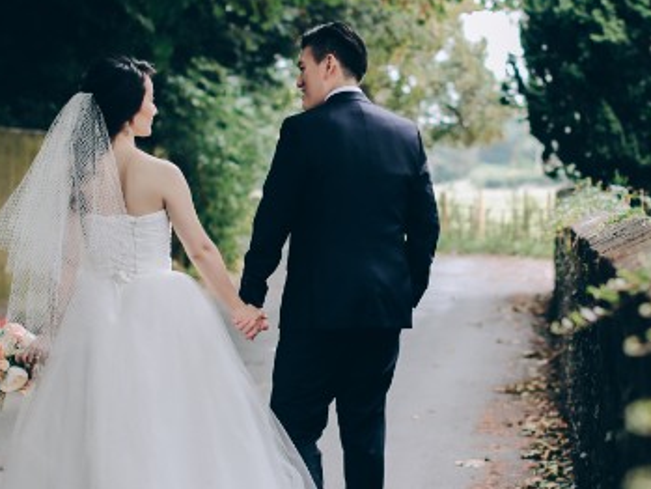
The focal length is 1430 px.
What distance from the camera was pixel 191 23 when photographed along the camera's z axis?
19.5 metres

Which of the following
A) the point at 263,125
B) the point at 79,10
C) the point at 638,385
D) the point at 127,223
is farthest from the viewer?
the point at 263,125

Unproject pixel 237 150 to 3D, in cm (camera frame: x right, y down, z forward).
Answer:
(-134, -146, 2209)

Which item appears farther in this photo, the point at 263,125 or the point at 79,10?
the point at 263,125

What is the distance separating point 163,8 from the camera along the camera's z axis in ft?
52.5

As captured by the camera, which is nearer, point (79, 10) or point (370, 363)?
point (370, 363)

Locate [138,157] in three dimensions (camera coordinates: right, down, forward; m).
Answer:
(-0.81, -0.38, 6.24)

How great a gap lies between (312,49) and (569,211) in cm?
686

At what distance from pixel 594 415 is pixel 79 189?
236 cm

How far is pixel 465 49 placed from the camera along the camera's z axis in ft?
123

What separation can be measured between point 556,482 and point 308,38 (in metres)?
3.20

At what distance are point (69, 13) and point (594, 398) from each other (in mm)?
12123

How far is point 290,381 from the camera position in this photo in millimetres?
6347

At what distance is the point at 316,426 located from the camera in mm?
6400

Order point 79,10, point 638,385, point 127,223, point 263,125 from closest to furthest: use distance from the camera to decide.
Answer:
point 638,385 < point 127,223 < point 79,10 < point 263,125

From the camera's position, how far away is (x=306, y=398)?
635 cm

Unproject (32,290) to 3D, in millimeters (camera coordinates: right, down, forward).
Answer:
(-1262, 195, 6270)

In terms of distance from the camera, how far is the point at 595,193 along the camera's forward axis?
501 inches

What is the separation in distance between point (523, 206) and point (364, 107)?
1170 inches

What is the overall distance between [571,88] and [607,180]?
4.21 feet

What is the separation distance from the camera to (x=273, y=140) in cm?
2390

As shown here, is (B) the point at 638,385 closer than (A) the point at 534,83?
Yes

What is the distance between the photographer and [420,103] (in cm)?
3621
